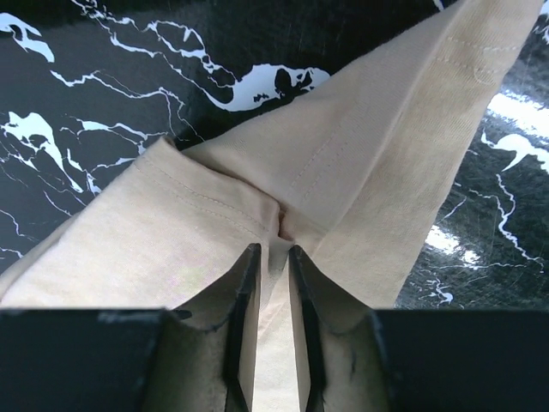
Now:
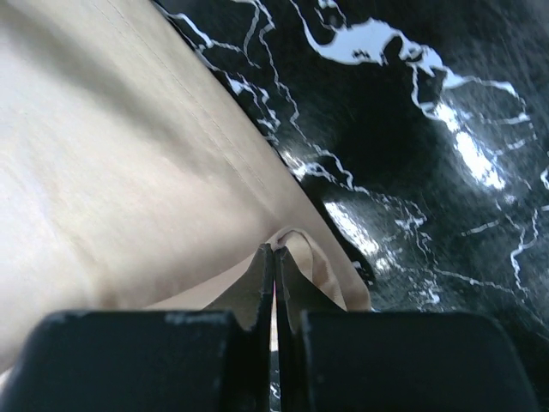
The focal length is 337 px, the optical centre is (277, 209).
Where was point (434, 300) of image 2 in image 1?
[446, 297]
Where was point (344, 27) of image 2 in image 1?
[236, 81]
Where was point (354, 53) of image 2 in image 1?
[255, 98]
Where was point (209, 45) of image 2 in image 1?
[146, 138]
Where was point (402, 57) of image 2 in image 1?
[293, 84]
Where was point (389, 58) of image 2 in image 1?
[283, 90]
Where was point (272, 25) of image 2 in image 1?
[182, 103]
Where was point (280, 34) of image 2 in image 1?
[190, 108]
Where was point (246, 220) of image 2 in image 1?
hidden
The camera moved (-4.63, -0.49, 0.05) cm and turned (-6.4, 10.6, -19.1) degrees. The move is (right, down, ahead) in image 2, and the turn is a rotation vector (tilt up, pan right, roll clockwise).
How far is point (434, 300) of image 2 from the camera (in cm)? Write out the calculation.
Same point in image 1: (446, 297)
Lens distortion: small
Without the rotation = (446, 297) rotated by (6.4, -10.6, 19.1) degrees = (343, 290)
Disparity in x = 343 - 434 = -91 px
Pixels from centre = 343 - 277 = 66 px
Depth = (focal length * move right - pixels from centre * move ahead) / disparity = (337 * (-4.63) - 66 * 0.05) / (-91) = (-1560.31 - 3.3) / (-91) = -1563.61 / (-91) = 17.2 cm
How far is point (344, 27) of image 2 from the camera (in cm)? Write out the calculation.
Same point in image 1: (236, 81)
Lens distortion: small
Without the rotation = (236, 81) rotated by (6.4, -10.6, 19.1) degrees = (223, 14)
Disparity in x = 223 - 344 = -121 px
Pixels from centre = 223 - 277 = -54 px
Depth = (focal length * move right - pixels from centre * move ahead) / disparity = (337 * (-4.63) - (-54) * 0.05) / (-121) = (-1560.31 - (-2.7)) / (-121) = -1557.61 / (-121) = 12.9 cm
